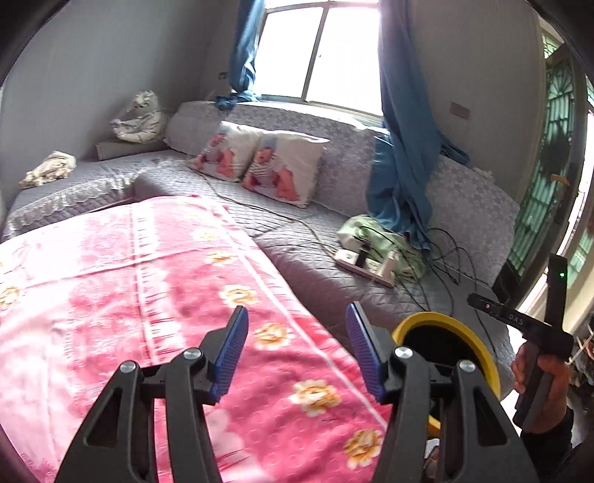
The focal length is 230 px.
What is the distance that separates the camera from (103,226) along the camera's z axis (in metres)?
0.35

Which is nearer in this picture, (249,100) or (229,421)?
(229,421)

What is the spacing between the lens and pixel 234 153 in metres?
1.18

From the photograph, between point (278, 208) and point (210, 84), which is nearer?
point (278, 208)

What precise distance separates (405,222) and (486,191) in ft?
1.71

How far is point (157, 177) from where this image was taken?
1027 mm

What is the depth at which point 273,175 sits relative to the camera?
107.4 centimetres

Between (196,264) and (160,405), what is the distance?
22.7 cm

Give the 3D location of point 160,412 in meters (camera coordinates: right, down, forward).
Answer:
(-0.134, 0.156, 0.152)

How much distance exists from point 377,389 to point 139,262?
383 mm

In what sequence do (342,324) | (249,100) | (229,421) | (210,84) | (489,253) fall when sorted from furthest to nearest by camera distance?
(210,84) > (249,100) > (489,253) > (342,324) > (229,421)

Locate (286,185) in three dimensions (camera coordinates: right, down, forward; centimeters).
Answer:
(-5.2, -32.1, 106.0)

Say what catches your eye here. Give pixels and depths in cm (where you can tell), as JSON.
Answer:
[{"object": "crumpled cloth", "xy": [48, 169]}, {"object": "blue curtain", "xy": [404, 148], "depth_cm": 86.2}, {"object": "pink flowered blanket", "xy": [130, 297], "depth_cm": 25.8}]

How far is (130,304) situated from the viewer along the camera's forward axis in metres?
0.25

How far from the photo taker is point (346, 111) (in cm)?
143.6

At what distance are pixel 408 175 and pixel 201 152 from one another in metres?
1.46

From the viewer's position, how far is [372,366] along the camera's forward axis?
0.08 metres

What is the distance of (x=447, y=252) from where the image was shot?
0.91 m
